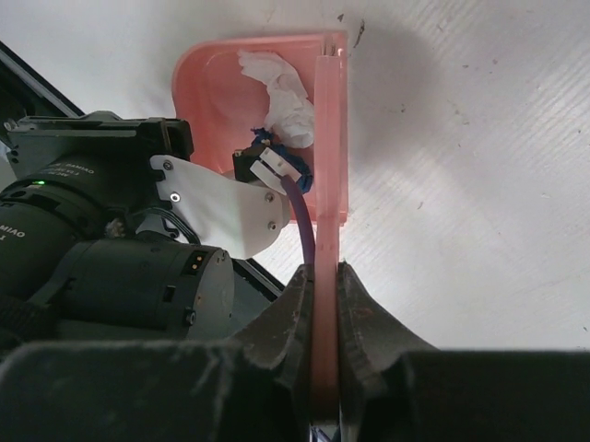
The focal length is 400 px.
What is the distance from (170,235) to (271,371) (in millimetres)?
225

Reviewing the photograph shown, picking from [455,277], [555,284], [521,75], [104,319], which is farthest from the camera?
[455,277]

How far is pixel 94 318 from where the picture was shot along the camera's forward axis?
14.3 centimetres

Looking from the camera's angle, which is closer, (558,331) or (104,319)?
(104,319)

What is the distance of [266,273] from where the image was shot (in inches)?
16.46

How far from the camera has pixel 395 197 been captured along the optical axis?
0.299 meters

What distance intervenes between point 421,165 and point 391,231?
0.207ft

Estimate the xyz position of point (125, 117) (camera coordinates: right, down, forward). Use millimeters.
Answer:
(-161, -99, 389)

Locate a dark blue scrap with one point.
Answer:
(304, 180)

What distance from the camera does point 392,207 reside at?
0.999ft

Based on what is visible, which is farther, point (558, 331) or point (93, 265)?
point (558, 331)

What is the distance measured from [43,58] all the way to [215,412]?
0.472 metres

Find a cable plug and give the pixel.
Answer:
[275, 166]

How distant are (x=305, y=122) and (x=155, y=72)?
0.500 feet

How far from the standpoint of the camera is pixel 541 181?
244 mm

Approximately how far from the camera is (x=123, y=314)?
14.2 cm

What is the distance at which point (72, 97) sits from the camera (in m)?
0.410

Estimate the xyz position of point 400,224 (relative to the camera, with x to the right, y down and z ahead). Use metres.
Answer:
(0.083, 0.002, 0.308)

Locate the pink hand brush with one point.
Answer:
[335, 138]

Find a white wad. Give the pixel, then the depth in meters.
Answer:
[284, 92], 0.279 meters

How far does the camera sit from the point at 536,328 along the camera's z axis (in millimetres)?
297
